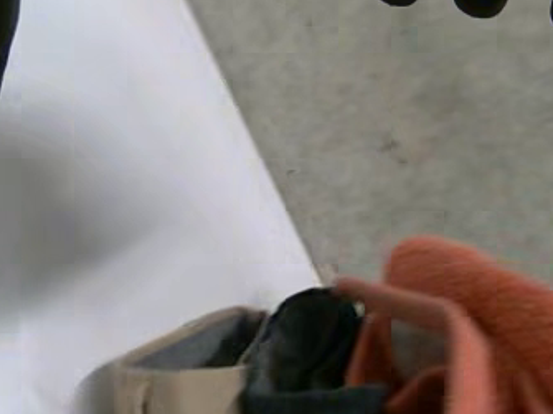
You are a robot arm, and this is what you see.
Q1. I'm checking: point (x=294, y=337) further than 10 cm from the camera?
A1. yes

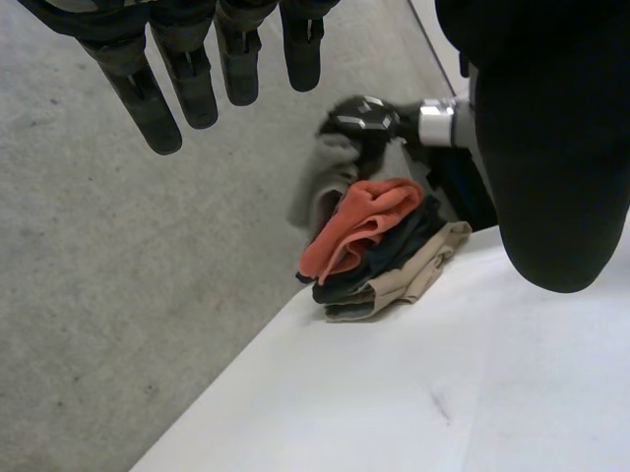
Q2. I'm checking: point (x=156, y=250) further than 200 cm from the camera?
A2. no

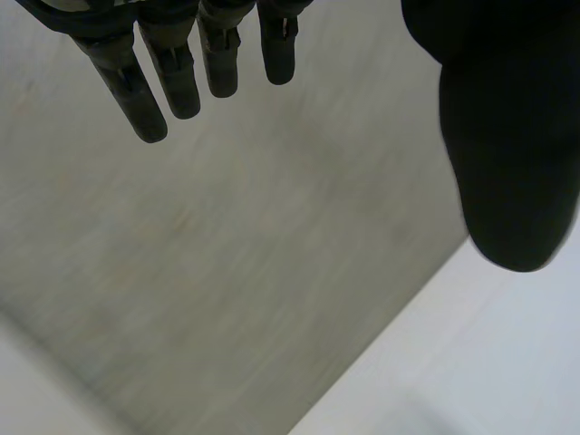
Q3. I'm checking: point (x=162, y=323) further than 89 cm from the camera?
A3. no

